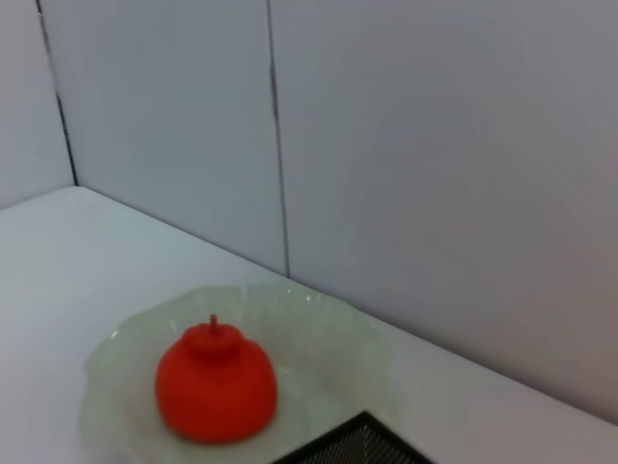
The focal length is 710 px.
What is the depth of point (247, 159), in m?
0.677
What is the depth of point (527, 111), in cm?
45.2
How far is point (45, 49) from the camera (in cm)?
89.1
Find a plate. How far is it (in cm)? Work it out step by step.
Pixel: (328, 352)
Edges: (86, 384), (389, 365)
Apparent span = sqrt((389 - 86)**2 + (384 - 365)**2) = 304 px
True span ~ 21.1 cm
Distance from the camera = focal length * true span / apparent span = 710 * 21.1 / 304 = 49.3 cm
